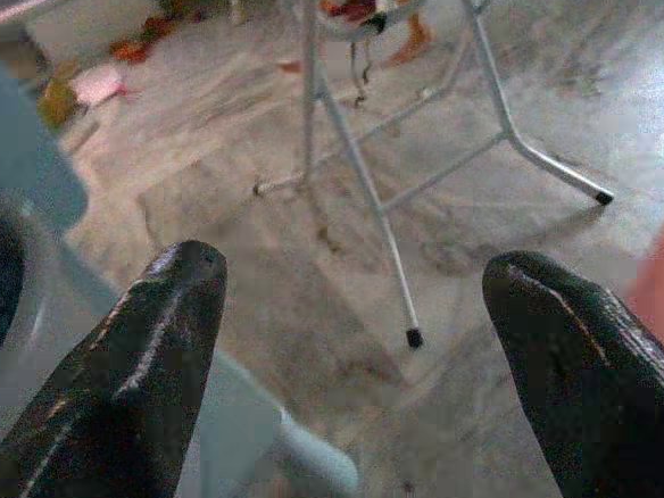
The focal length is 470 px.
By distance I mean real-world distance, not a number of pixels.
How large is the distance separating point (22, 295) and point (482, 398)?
670mm

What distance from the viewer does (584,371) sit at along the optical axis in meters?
0.07

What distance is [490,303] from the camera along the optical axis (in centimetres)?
10.2

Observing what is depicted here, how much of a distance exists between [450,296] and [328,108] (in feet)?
1.34

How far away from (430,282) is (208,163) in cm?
74.7

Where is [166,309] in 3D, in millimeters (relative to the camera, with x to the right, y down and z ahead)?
(-25, 9, 69)

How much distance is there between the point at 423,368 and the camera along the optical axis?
78.8 cm

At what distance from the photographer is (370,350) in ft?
2.72

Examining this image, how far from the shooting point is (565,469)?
7.3 centimetres

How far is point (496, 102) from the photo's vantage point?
2.933 ft

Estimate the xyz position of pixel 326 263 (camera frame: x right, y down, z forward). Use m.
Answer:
(-0.011, 0.030, 0.967)

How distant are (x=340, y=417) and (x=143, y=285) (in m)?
0.74

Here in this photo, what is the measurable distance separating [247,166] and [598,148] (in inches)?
33.72

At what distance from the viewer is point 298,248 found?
3.310 feet

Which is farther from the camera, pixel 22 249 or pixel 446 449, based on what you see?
pixel 446 449

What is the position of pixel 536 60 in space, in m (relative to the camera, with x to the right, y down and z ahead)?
(0.570, -0.526, 1.267)

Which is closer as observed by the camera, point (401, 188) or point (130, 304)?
point (130, 304)

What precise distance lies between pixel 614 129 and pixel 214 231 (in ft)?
3.15

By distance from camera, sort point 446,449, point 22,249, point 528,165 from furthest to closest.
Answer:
point 528,165 → point 446,449 → point 22,249

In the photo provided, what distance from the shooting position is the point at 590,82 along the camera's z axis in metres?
1.16

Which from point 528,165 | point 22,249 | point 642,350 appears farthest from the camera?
point 528,165

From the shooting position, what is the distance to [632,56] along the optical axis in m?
1.19

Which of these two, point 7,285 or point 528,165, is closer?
point 7,285
